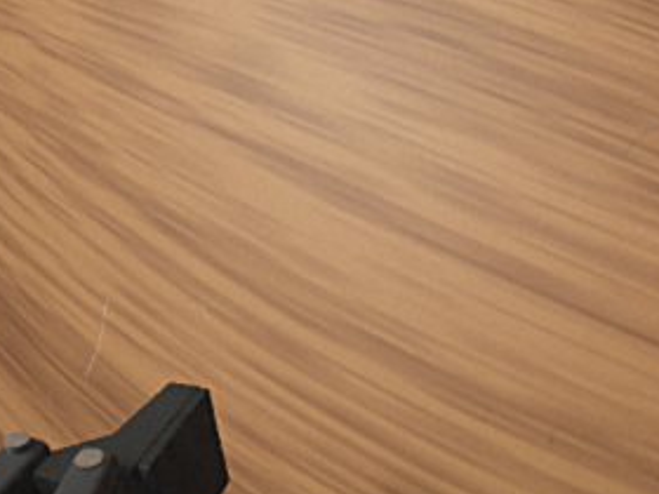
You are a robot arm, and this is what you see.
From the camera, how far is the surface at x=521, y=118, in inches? about 6.0 inches
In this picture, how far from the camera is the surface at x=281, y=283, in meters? about 0.174 meters
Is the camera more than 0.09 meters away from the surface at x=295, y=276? yes
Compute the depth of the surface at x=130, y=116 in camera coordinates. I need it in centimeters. about 20.8 centimeters
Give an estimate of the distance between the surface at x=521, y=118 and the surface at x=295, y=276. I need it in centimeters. about 7.5 centimeters
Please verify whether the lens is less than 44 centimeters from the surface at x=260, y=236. yes
